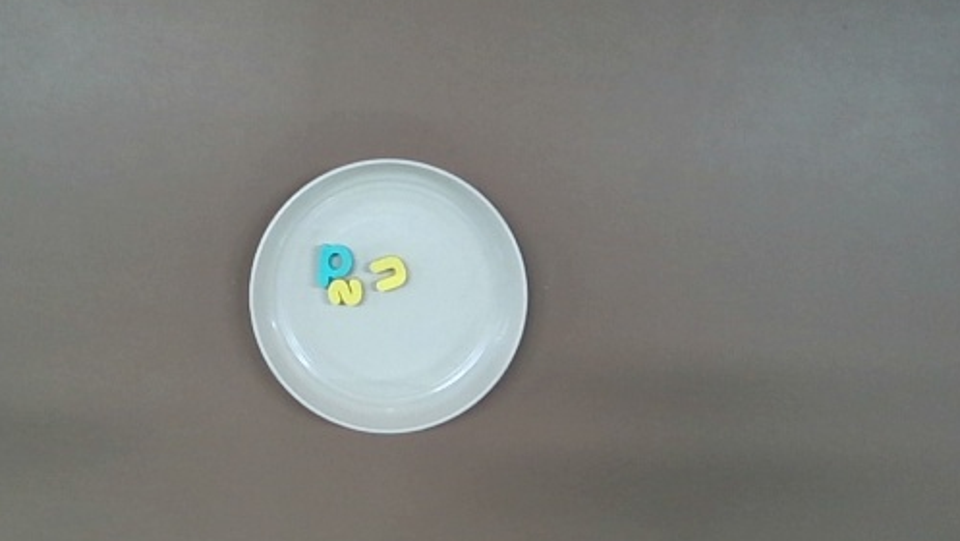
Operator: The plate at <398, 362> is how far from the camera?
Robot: Depth: 561 millimeters.
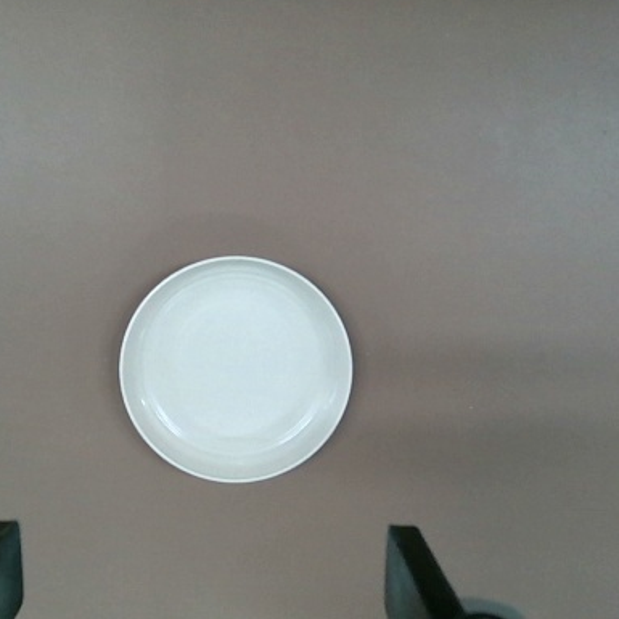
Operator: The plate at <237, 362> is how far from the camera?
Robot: Depth: 548 millimeters.
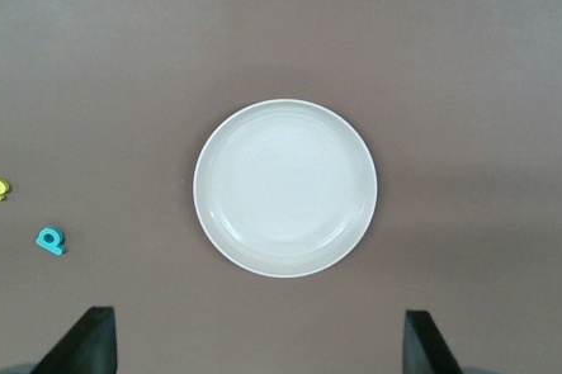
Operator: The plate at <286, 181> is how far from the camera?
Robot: Depth: 548 millimeters.
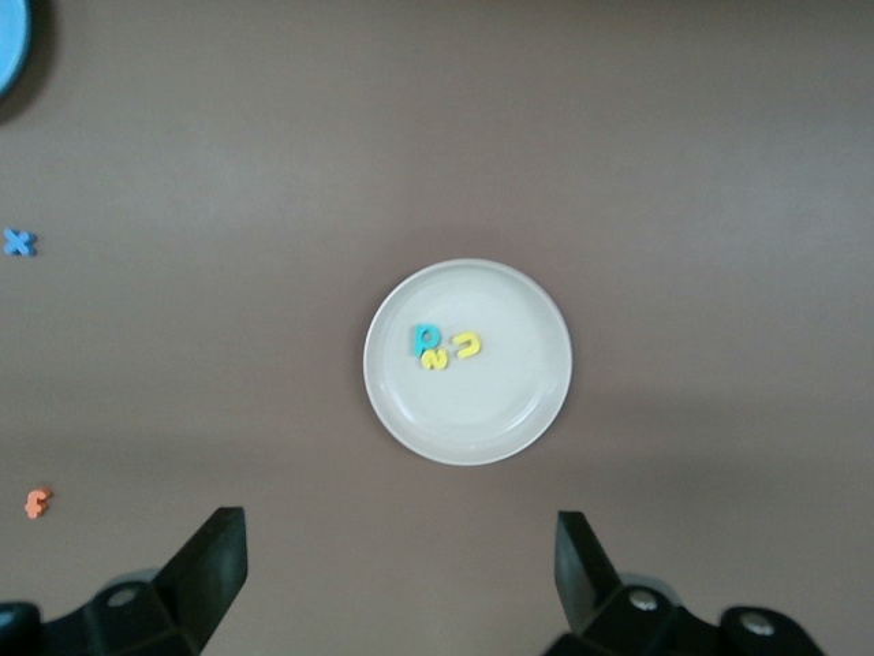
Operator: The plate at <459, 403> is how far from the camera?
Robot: Depth: 528 millimeters.
